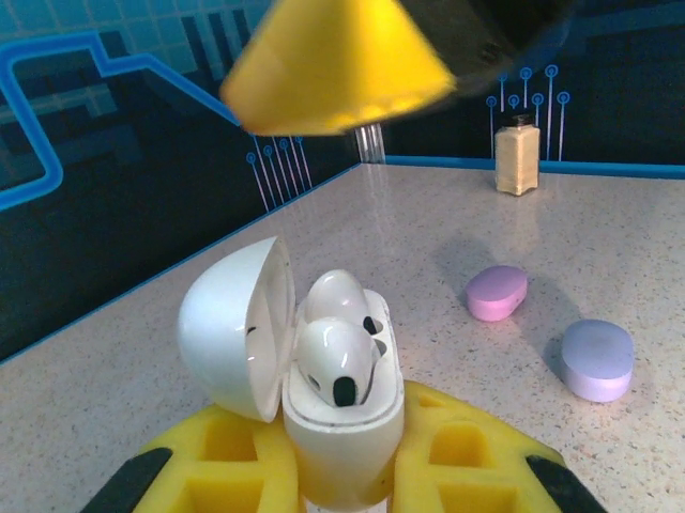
1. If the wrist turned the camera away from the small bottle located at column 516, row 157, would it be turning right or left?
Left
2. Suppose the picture is shown in a mirror. Does the pink case located at column 498, row 292 then appear on the right?
No
